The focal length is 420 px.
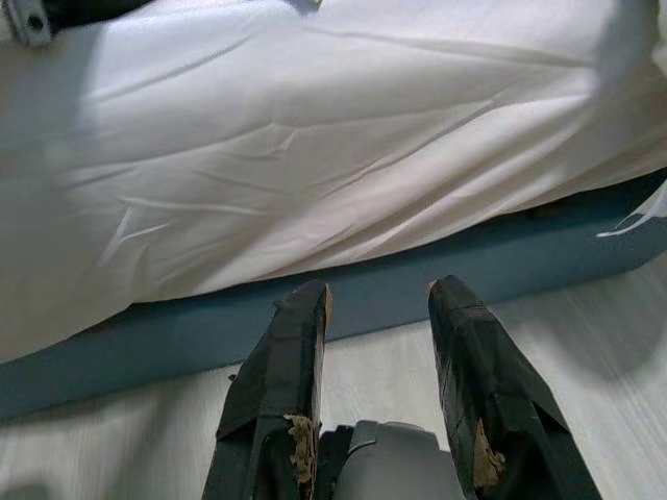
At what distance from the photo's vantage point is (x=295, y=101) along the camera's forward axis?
0.221m

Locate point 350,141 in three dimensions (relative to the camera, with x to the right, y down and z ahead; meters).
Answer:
(0.011, -0.061, 0.247)

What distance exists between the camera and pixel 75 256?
0.265 metres

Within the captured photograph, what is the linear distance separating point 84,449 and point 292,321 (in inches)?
23.12

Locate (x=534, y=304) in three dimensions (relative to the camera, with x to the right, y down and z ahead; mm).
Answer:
(288, 84, 605)

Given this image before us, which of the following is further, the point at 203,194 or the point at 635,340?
the point at 635,340

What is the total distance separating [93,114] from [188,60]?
0.053m

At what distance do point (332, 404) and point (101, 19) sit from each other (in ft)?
1.554

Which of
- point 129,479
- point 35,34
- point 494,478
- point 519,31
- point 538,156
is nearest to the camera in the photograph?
point 494,478

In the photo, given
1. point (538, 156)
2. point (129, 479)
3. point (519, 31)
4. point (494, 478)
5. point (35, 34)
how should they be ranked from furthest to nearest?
1. point (129, 479)
2. point (538, 156)
3. point (519, 31)
4. point (35, 34)
5. point (494, 478)

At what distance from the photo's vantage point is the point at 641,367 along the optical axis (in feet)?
1.817

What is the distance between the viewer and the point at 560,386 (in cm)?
54.2

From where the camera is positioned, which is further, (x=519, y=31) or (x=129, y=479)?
(x=129, y=479)

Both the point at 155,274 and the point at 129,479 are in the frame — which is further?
the point at 129,479

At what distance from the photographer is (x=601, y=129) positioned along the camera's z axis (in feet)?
0.917

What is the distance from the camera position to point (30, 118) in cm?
19.7

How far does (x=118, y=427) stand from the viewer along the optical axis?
540 mm

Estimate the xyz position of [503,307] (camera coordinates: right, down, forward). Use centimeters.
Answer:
(24.4, 8.8, 60.2)

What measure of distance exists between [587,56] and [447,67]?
0.082m

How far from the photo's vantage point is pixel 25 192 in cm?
22.3

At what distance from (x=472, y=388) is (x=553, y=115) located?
0.797 ft

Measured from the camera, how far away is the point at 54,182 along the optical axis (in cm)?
22.3

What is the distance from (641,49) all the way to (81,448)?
2.201 feet
